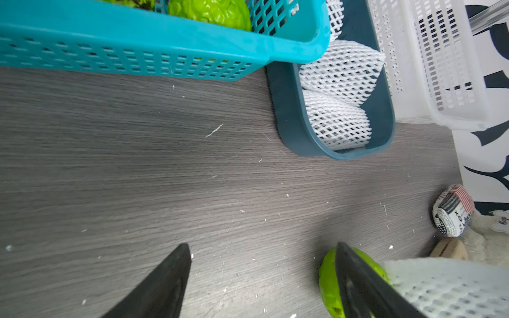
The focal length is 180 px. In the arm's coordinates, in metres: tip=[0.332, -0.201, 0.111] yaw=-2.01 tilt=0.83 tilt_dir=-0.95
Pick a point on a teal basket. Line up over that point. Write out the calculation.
Teal basket: pixel (89, 35)
Where the gripper would land: (214, 228)
Offset right in the picture ≈ -0.080 m
Offset up in the picture ≈ 0.083 m
Picture right, in the arm's axes = (cos(yaw), sin(yaw)) = (cos(-2.01), sin(-2.01)) = (-0.425, -0.905)
Picture up, in the arm's axes = (-sin(yaw), cos(yaw)) = (0.905, -0.425)
Move = offset right × picture right + offset up × picture up = -0.080 × (-0.425, -0.905) + 0.083 × (0.905, -0.425) = (0.109, 0.037) m
Goal = tip + move = (0.332, -0.201) + (0.109, 0.037) = (0.441, -0.164) m
Length of the move = √(0.109² + 0.037²) = 0.115 m
Lined up before moving (within 0.02 m)? 0.115 ≥ 0.02, so no
